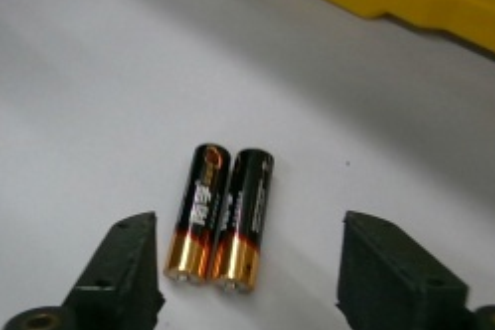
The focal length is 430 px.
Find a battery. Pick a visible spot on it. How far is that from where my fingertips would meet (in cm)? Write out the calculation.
Where the fingertips would meet: at (248, 243), depth: about 11.2 cm
Battery: at (191, 243), depth: about 13.9 cm
Forward = object depth - fingertip depth = 13.9 - 11.2 = 2.7 cm
Right of the fingertips: about -1.6 cm
Down from the fingertips: about 0.2 cm
Total distance = sqrt(forward^2 + right^2 + down^2) = sqrt(2.7^2 + (-1.6)^2 + 0.2^2) = 3.1 cm
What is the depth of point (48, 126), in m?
0.18
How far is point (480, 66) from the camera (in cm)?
16.9
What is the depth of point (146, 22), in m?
0.21
